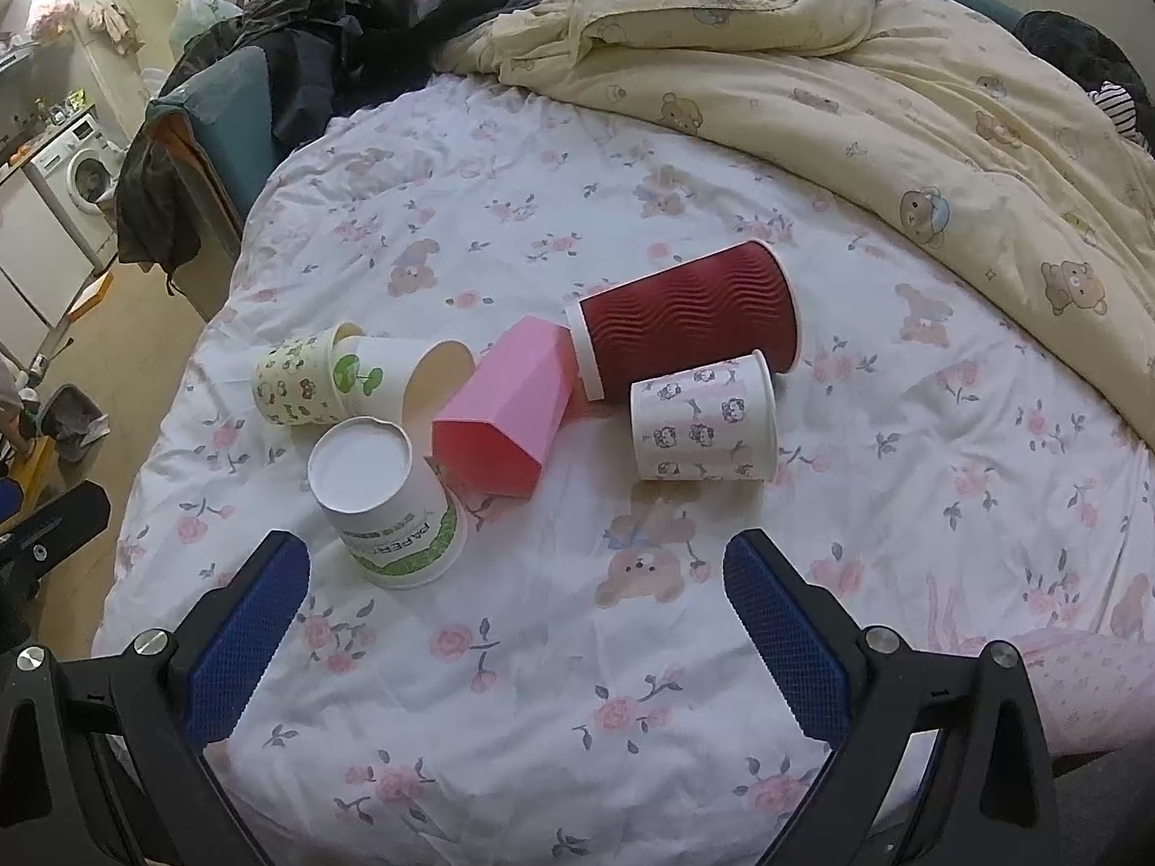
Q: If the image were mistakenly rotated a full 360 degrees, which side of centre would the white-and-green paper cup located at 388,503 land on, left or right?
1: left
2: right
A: 1
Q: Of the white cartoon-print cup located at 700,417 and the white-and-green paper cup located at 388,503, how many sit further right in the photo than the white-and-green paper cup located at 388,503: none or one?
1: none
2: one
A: 2
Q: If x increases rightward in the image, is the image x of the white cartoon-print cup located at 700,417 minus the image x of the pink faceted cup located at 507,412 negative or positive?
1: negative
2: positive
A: 2
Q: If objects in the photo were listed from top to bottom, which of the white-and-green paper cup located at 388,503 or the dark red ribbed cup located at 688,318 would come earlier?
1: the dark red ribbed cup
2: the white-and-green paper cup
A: 1
